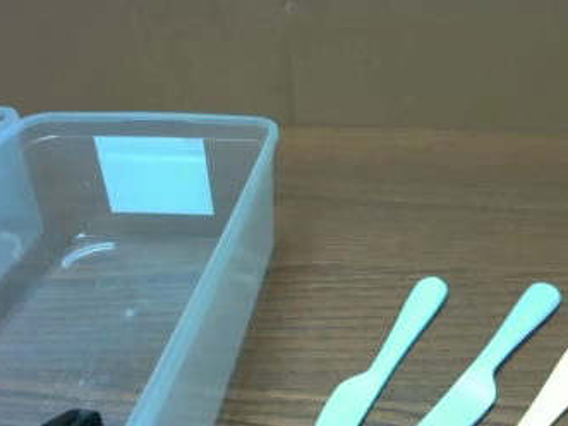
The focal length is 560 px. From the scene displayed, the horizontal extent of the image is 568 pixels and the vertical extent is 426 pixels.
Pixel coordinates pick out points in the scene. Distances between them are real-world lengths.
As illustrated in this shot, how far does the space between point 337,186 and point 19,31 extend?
386 mm

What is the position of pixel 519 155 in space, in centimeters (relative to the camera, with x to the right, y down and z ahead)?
(23.5, -5.8, 53.3)

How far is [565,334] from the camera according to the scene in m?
0.324

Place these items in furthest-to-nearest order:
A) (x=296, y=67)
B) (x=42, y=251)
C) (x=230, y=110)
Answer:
(x=230, y=110) > (x=296, y=67) > (x=42, y=251)

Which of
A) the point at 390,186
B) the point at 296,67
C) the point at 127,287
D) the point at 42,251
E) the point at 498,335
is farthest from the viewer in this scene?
the point at 296,67

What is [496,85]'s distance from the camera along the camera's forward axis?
0.565 meters

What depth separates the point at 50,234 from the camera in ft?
1.538

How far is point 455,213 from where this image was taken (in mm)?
453

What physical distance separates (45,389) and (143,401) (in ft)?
0.565

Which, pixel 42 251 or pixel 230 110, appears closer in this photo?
pixel 42 251

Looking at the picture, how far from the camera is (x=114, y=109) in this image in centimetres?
66.4

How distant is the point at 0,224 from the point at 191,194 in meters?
0.128

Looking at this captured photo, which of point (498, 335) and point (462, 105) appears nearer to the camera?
point (498, 335)

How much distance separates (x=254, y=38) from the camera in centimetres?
59.1

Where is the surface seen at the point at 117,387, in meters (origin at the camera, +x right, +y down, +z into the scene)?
(-0.093, 0.100, 0.329)

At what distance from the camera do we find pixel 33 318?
389mm

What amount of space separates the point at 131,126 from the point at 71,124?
1.71 inches

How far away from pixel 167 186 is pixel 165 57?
24.2cm

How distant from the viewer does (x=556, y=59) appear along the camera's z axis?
21.19 inches

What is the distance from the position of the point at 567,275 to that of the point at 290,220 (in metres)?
0.219

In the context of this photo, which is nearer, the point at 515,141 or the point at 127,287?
the point at 127,287

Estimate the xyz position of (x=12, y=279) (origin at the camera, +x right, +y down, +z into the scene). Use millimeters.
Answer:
(-193, 48, 429)

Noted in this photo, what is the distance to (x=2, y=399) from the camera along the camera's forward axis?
0.331 m
